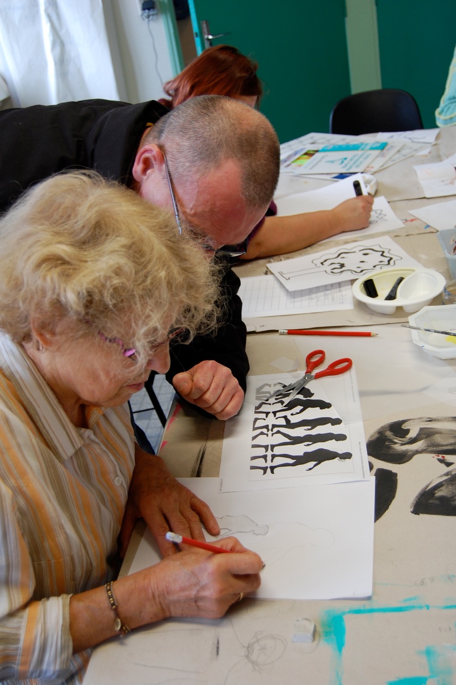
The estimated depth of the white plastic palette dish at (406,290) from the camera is 133.5 cm.
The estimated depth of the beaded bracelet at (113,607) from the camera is 89.5 cm.
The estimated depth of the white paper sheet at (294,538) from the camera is 95.9 cm.
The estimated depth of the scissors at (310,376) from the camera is 119.9 cm.
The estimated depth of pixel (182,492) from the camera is 104.4 cm.
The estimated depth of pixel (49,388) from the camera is 95.4 cm.
